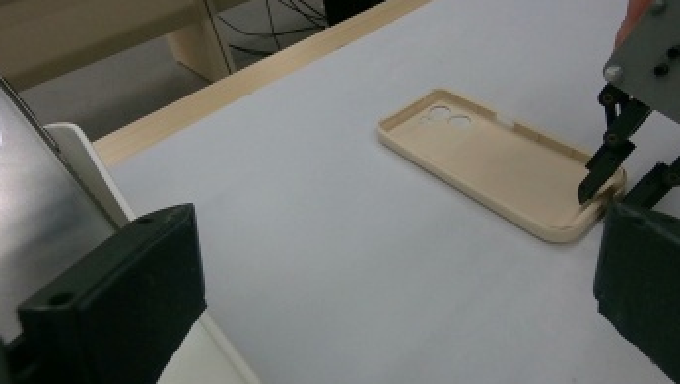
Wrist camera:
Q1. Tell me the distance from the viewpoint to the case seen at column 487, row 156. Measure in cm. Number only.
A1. 31.2

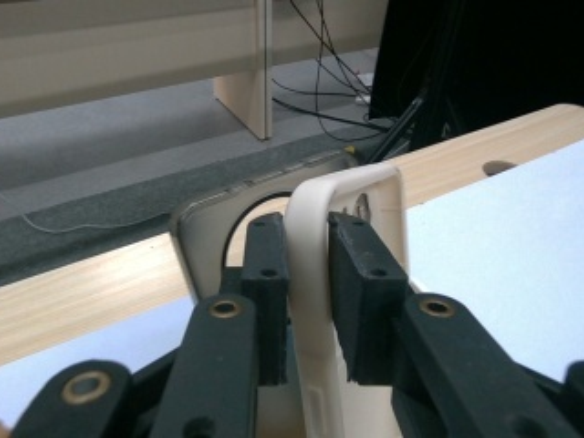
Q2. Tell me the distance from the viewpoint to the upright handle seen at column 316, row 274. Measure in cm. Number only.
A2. 9.7

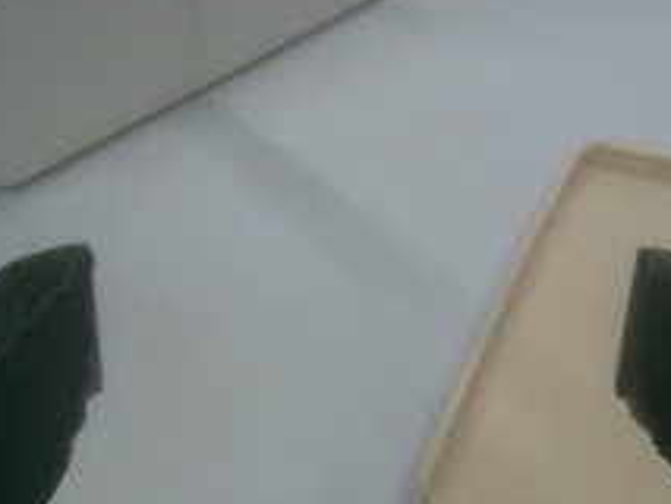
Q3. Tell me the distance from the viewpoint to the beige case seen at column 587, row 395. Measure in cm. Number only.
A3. 21.2

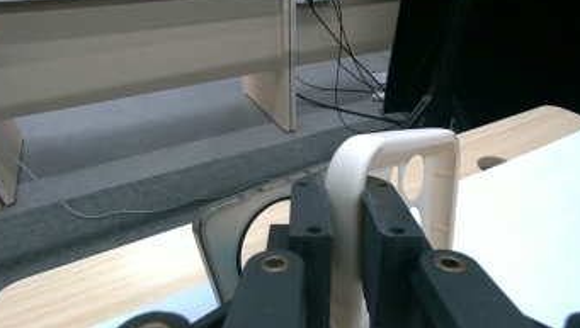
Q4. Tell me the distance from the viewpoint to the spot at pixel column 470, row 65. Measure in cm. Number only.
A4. 136.9

